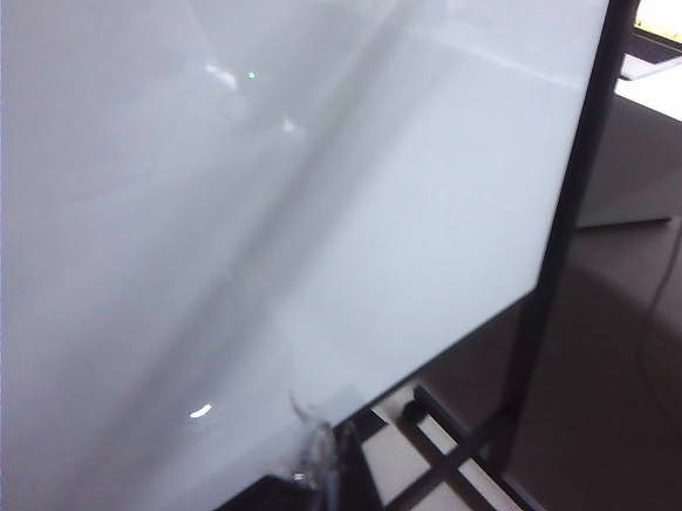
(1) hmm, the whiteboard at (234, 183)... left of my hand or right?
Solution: left
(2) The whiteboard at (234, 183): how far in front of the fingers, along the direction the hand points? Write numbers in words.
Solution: two hundred sixty-seven millimetres
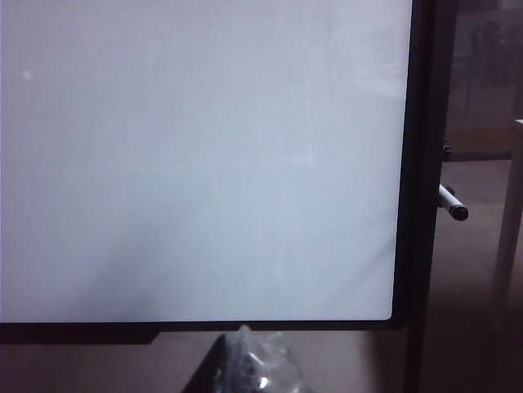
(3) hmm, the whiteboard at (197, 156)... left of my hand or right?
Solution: left
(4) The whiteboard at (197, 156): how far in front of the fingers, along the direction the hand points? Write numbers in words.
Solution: three hundred sixteen millimetres
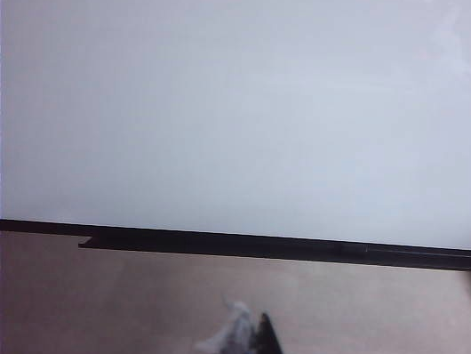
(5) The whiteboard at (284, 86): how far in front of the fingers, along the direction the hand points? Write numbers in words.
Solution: three hundred fifty-two millimetres
